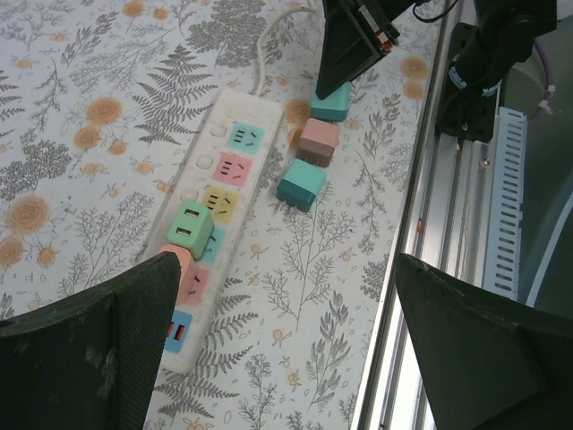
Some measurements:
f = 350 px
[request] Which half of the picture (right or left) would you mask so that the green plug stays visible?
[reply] right
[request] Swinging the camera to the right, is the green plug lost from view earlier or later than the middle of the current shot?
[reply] earlier
